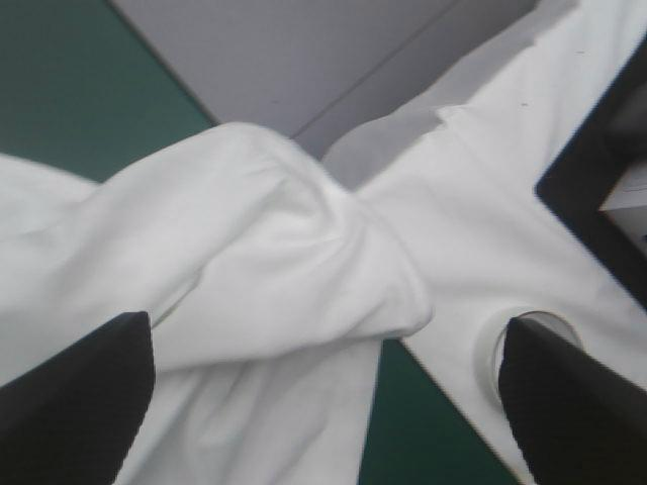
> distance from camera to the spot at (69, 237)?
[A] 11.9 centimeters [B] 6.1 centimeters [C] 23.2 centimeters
[C] 23.2 centimeters
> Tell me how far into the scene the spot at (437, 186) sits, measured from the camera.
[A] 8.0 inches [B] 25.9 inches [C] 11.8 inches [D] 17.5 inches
[C] 11.8 inches
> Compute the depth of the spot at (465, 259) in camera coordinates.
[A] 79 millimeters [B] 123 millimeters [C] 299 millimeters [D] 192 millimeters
[C] 299 millimeters
